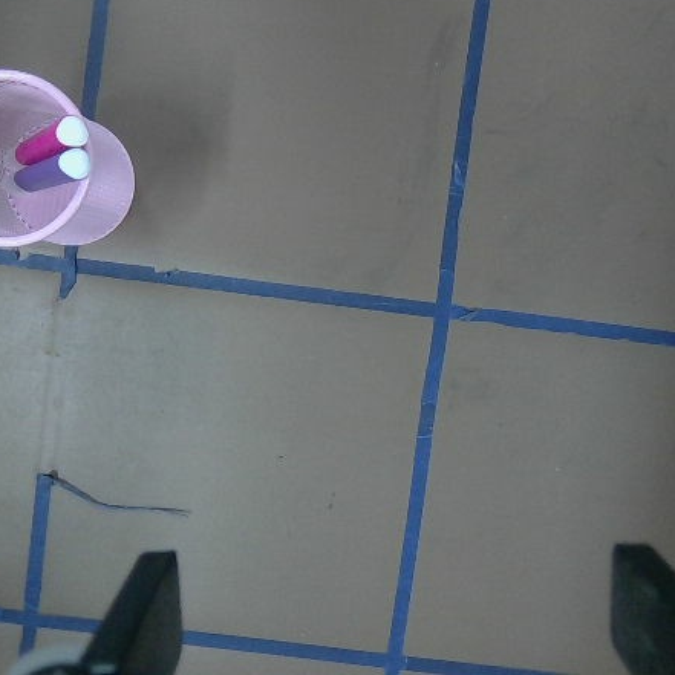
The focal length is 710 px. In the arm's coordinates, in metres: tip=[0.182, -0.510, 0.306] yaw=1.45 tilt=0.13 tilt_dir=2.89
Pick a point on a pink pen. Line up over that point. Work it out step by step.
Pink pen: at (68, 132)
Going straight down, the gripper lands at: (351, 402)
Gap right in the picture: about -0.144 m
Gap up in the picture: about 0.154 m
Picture right, in the arm's axes = (cos(yaw), sin(yaw)) = (cos(1.45), sin(1.45)) = (0.121, 0.993)
Picture up, in the arm's axes = (-sin(yaw), cos(yaw)) = (-0.993, 0.121)
Move = gap right * picture right + gap up * picture up = -0.144 * (0.121, 0.993) + 0.154 * (-0.993, 0.121) = (-0.170, -0.124) m
Goal = tip + move = (0.182, -0.510) + (-0.170, -0.124) = (0.012, -0.634) m
Distance to move = sqrt((-0.170)^2 + (-0.124)^2) = 0.210 m
Lined up to begin with (within 0.02 m)? 0.210 >= 0.02, so no
